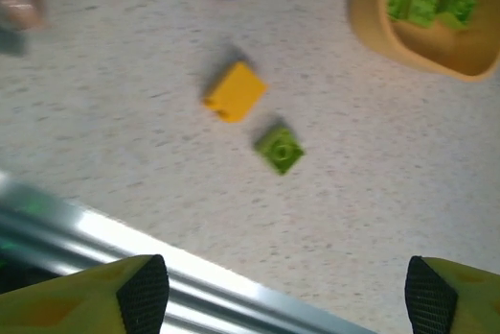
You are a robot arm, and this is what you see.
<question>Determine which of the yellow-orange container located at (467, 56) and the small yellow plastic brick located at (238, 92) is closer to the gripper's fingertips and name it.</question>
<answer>the small yellow plastic brick</answer>
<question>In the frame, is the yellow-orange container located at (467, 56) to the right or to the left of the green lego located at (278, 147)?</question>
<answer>right</answer>
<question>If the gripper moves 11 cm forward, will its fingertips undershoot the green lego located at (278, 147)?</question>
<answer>yes</answer>
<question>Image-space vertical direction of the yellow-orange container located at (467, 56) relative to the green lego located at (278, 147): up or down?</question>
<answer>up</answer>
